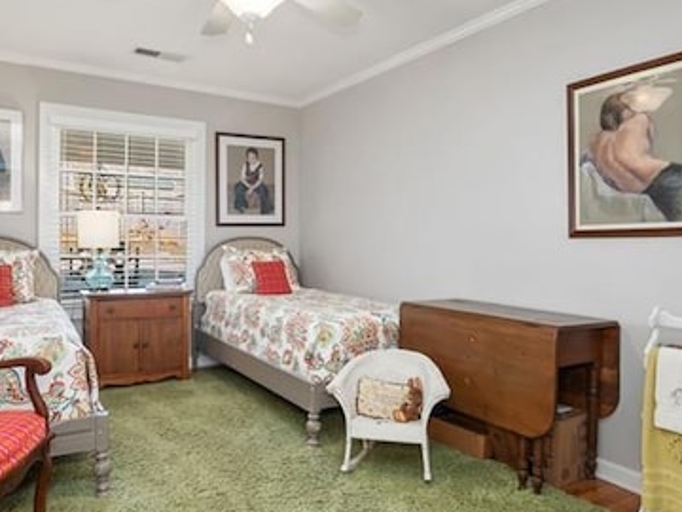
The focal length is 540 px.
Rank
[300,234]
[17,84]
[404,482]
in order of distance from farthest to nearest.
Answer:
[300,234], [17,84], [404,482]

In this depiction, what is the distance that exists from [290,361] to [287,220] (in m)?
2.34

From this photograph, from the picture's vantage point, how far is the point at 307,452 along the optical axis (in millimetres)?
3005

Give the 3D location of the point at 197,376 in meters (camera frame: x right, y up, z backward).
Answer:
(-1.25, -1.04, -4.55)

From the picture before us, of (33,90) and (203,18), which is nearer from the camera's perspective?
(203,18)

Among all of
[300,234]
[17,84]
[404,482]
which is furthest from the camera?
[300,234]

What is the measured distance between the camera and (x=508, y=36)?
11.2 feet

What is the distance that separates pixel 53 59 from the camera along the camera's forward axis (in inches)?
163

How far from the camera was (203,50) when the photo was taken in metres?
3.99

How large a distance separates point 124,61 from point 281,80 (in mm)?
1364

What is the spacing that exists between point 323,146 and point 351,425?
3.14m

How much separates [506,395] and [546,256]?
890mm

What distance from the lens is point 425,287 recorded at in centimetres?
406

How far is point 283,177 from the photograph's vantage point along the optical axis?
5454 mm

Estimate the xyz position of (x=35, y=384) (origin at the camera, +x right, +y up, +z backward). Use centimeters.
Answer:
(-121, -50, -203)

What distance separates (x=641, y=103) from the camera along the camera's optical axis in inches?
108

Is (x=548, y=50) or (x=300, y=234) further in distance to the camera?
(x=300, y=234)

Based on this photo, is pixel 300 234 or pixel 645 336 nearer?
pixel 645 336

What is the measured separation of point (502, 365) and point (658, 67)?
1.62 m

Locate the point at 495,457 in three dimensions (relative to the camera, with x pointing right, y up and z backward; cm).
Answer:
(82, -108, -298)

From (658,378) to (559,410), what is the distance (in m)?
0.54

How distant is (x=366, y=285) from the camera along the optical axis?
15.4 feet

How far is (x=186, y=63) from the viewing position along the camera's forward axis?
14.1 ft
